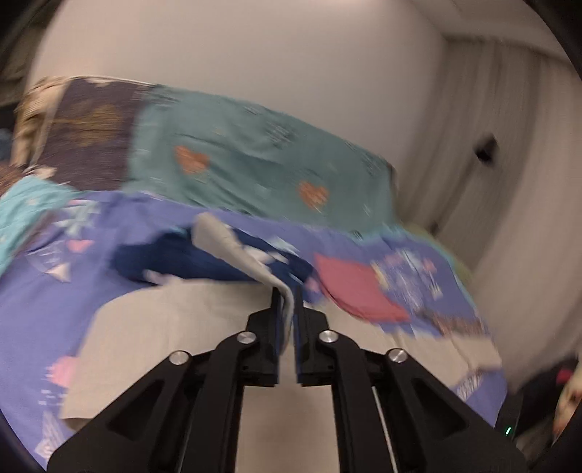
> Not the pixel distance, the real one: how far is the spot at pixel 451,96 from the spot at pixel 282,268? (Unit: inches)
67.7 inches
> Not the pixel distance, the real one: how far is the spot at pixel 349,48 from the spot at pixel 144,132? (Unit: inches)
46.6 inches
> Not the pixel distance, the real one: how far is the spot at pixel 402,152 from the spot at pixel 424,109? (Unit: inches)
17.2 inches
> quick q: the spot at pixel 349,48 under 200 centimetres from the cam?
Yes
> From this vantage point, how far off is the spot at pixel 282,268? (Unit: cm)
It's roughly 44.6 centimetres from the lens.
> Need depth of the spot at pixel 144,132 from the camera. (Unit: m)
0.725 metres, roughly.
